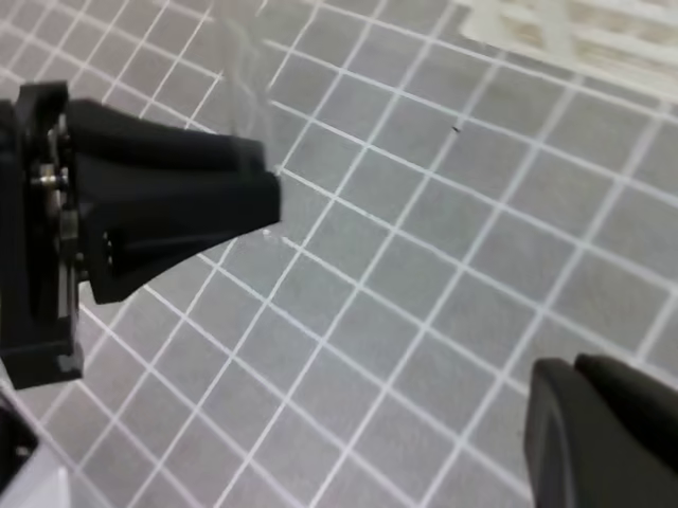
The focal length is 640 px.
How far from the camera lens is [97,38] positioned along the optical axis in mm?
563

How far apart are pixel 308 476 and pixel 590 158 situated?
0.237m

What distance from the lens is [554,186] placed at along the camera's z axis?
362mm

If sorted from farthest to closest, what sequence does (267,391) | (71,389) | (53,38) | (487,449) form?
(53,38) → (71,389) → (267,391) → (487,449)

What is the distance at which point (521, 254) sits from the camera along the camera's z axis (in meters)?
0.358

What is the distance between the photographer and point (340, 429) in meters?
0.368

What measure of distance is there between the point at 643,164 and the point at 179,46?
1.169ft

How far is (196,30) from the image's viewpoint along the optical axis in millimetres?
516

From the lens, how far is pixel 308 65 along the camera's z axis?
458 mm

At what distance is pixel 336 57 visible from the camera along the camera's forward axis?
1.480ft

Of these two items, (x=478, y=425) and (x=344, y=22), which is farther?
(x=344, y=22)

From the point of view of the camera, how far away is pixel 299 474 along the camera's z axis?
36.9 cm

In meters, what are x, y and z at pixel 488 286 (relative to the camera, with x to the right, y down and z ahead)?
(0.089, 0.008, 0.359)

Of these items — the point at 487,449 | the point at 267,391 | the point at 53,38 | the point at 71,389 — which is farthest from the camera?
the point at 53,38

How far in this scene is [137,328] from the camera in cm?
44.8

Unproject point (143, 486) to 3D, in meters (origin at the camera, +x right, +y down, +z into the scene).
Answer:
(-0.116, 0.134, 0.407)

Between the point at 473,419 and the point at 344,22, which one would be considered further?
the point at 344,22

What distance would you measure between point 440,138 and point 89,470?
0.312m

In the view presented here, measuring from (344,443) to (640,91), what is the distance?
0.837ft

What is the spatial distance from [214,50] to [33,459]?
327 millimetres

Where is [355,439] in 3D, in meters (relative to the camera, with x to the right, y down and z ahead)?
(0.015, 0.094, 0.363)

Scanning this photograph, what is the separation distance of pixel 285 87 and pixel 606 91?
0.695 ft

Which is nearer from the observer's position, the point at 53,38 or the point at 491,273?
the point at 491,273
